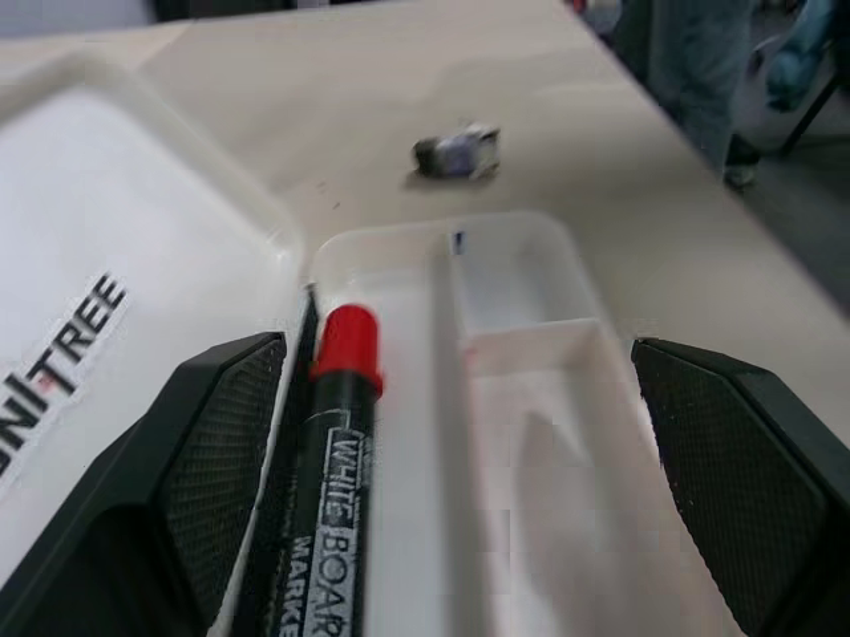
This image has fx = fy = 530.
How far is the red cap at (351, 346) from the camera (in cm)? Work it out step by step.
Actual size ≈ 1.9 cm
Edge pixels: (321, 339), (379, 353)
Size in pixels = √((379 − 321)² + (353 − 339)²) = 60 px
Distance from the camera = focal length × actual size / size in pixels = 530 × 1.9 / 60 = 16.8 cm
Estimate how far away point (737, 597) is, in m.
0.070
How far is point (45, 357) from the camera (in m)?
0.120
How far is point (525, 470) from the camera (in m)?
0.143
